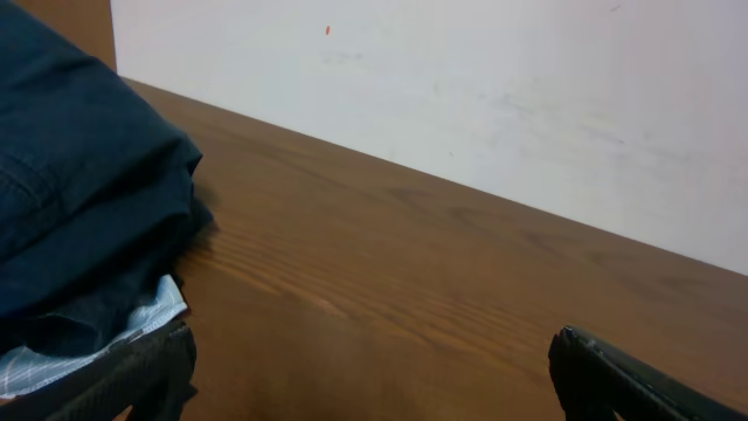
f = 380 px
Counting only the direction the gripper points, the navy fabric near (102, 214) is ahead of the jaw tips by 0.14m.
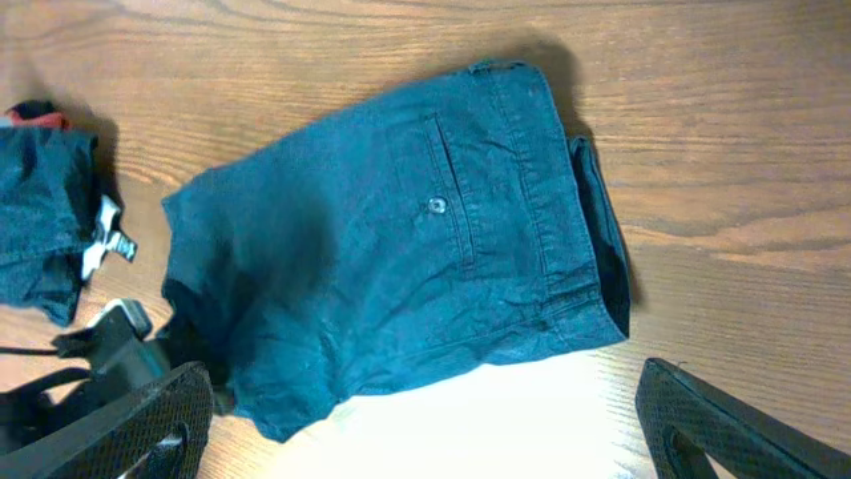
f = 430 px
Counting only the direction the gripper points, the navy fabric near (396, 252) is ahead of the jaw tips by 0.28m.
